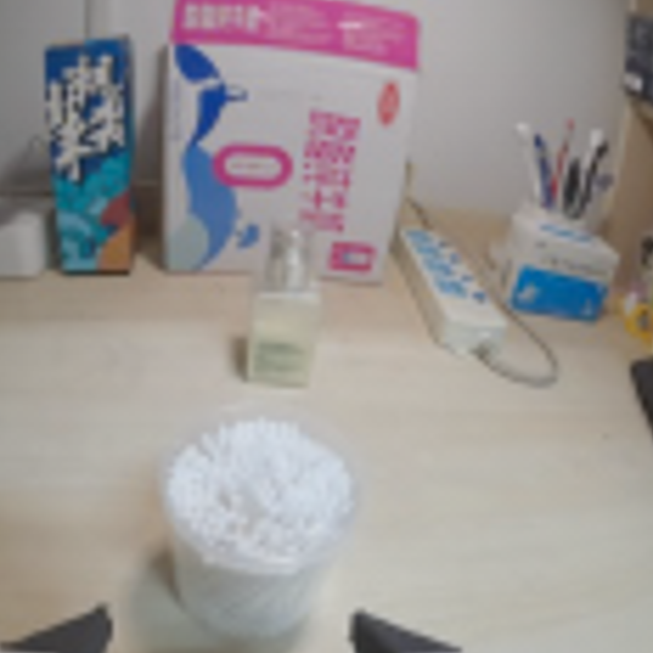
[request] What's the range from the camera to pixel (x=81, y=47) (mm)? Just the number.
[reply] 330
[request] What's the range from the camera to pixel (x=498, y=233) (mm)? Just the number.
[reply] 663
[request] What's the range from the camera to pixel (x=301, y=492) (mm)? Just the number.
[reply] 183
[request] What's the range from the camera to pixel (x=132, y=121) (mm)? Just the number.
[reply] 425
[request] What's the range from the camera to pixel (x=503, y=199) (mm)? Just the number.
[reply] 674
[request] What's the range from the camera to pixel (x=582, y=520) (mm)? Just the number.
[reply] 289
